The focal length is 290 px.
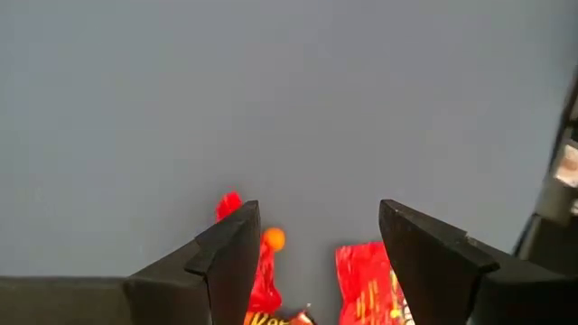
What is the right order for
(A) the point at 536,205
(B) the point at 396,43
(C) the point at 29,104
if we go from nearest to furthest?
1. (C) the point at 29,104
2. (B) the point at 396,43
3. (A) the point at 536,205

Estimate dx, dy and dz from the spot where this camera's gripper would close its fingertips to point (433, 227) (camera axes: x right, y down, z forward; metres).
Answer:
(0.028, -0.002, -0.031)

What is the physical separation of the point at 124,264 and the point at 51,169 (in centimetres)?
6.9

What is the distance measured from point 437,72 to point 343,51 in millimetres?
69

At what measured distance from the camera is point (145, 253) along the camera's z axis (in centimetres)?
17.7

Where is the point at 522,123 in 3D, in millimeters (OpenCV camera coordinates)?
(171, -31, 214)

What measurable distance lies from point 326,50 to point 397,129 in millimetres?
71

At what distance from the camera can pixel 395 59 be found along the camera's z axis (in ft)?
0.639

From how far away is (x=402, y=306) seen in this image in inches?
7.66

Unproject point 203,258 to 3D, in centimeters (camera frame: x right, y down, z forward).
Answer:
(-1.9, 2.0, 6.4)

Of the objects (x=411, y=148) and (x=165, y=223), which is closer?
(x=165, y=223)

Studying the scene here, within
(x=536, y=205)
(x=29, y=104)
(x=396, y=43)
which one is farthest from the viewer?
(x=536, y=205)

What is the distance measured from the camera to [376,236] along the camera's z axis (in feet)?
0.660

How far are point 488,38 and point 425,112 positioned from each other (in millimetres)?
71

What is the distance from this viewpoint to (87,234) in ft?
0.561

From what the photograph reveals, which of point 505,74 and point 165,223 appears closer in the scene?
point 165,223

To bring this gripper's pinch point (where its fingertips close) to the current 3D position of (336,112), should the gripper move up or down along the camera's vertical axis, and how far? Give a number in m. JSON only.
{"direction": "up", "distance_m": 0.054}

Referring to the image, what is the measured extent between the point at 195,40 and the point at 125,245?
13.0cm

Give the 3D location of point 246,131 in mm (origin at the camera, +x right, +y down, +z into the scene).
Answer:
(-28, -21, 182)

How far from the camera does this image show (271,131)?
18.5 cm

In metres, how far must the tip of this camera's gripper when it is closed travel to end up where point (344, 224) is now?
0.093

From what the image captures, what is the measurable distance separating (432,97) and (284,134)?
106 millimetres

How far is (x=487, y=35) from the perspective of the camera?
8.05 inches

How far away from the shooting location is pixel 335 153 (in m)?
0.193

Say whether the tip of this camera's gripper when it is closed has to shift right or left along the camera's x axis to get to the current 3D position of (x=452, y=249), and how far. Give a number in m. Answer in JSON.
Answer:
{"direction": "right", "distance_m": 0.027}

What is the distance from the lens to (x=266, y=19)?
18.0 centimetres

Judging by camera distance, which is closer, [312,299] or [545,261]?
[312,299]
